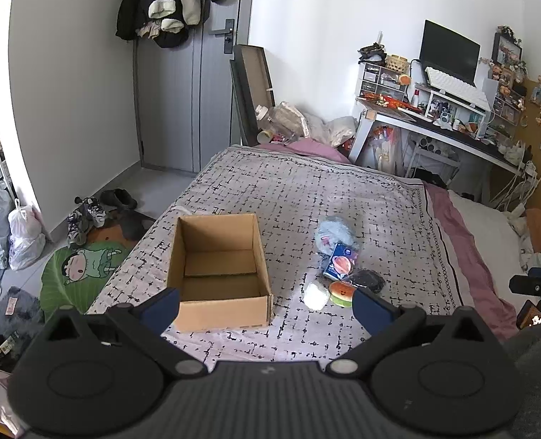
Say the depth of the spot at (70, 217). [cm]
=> The depth is 108.7 cm.
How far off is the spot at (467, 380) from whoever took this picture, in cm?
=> Roughly 4.3 cm from the viewpoint.
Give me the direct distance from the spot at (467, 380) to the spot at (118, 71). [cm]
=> Approximately 184.0 cm.
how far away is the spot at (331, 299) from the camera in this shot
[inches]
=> About 18.1 in from the camera.
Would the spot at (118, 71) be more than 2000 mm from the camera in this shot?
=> no
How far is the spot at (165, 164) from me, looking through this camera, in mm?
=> Roughly 1768 mm.
